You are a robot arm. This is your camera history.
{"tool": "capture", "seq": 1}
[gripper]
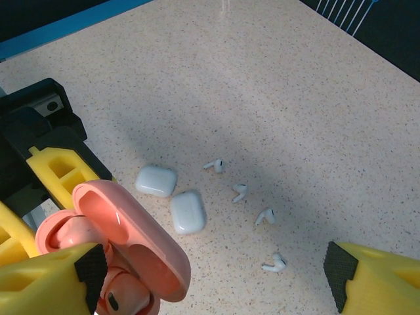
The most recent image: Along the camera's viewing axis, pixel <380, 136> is 0.455 meters out.
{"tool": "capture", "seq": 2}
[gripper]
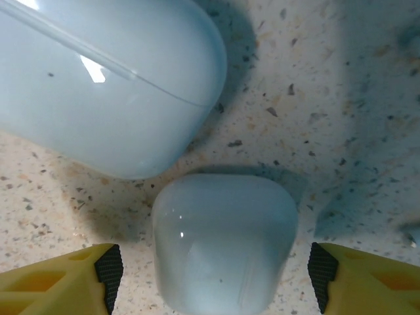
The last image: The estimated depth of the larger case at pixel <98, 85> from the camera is 0.049 meters.
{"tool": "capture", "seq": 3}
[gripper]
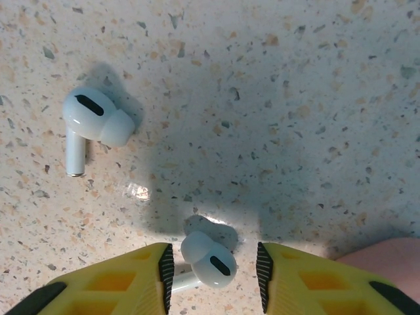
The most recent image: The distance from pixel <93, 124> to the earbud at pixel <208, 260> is 0.061 meters.
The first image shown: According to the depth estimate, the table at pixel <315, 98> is 0.492 meters from the camera.
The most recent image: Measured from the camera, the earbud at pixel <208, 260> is 0.093 meters away.
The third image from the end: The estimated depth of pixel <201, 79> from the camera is 0.510 meters.
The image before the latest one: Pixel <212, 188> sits 0.072 meters from the camera.
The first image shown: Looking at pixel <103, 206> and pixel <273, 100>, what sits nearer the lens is pixel <103, 206>.
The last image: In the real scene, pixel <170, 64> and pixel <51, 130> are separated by 0.051 meters, point to point.
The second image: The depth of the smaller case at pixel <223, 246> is 0.074 meters.
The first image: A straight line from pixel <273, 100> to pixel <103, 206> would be 0.442 meters long.
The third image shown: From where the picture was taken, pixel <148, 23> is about 0.080 meters away.
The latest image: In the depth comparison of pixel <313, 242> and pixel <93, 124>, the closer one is pixel <93, 124>.
